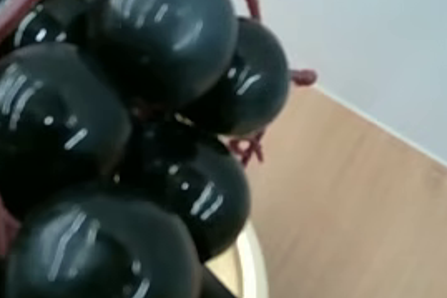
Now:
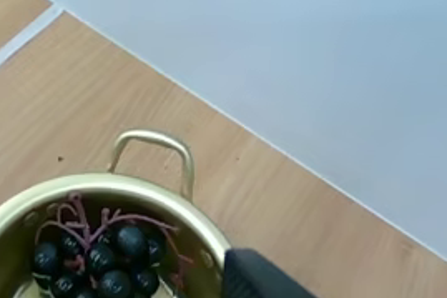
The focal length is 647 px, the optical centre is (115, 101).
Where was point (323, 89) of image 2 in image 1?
out of view
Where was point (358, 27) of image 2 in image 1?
out of view
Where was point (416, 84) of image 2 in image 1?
out of view
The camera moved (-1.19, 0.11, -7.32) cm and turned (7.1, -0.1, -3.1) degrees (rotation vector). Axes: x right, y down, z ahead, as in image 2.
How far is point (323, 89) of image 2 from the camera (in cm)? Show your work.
In image 1: out of view, so can't triangulate
Depth ≈ 42.5 cm
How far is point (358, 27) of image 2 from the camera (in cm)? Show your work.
In image 1: out of view, so can't triangulate
Depth ≈ 37.5 cm
